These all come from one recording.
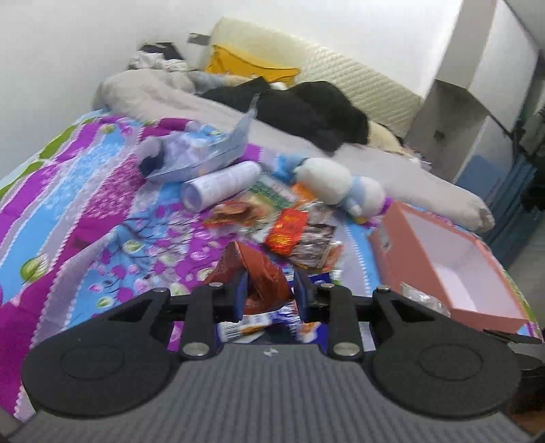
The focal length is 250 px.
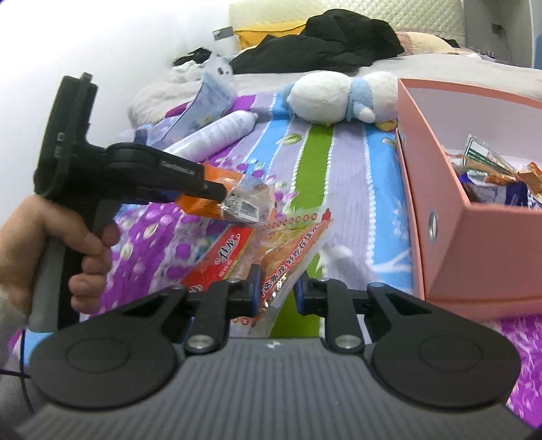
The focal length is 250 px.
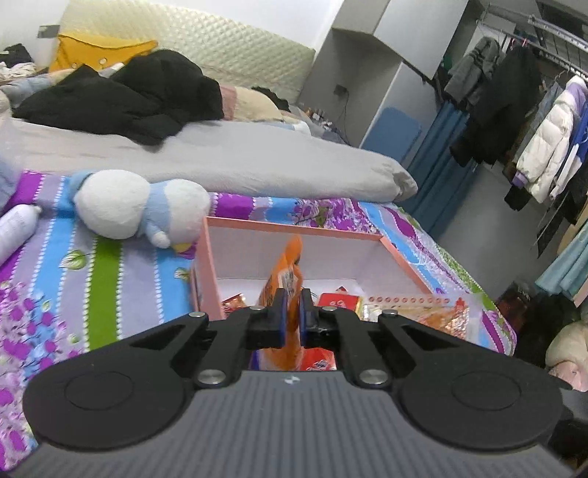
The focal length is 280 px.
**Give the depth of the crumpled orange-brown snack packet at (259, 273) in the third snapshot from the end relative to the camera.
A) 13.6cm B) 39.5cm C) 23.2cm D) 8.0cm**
A

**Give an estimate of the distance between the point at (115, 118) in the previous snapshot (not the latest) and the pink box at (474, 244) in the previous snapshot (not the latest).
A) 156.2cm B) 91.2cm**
A

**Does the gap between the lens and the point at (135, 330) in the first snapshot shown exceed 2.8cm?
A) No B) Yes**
B

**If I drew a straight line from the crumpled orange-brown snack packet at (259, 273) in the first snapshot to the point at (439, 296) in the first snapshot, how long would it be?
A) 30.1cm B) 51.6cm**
A

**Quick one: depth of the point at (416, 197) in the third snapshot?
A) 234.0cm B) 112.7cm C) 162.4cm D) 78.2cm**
A

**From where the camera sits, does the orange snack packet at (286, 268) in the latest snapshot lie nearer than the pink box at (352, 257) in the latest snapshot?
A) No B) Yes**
B

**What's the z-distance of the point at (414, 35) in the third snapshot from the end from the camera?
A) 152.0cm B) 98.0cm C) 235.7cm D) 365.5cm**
A

